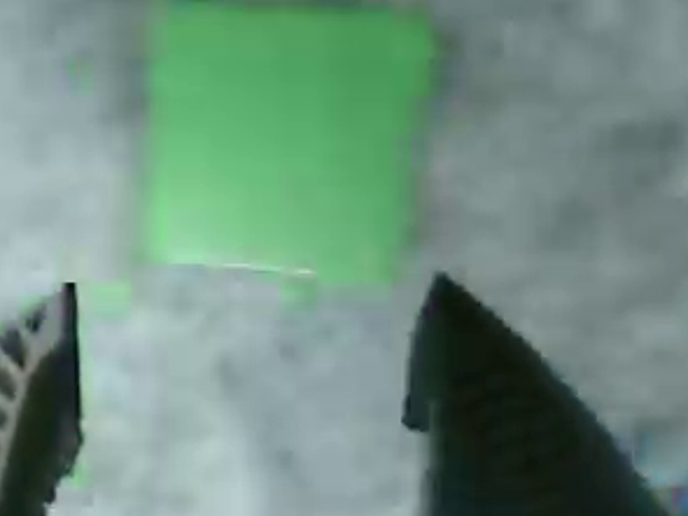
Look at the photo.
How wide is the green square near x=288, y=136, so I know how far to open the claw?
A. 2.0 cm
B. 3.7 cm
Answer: B
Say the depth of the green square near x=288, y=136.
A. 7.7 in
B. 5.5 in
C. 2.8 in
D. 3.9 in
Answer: B
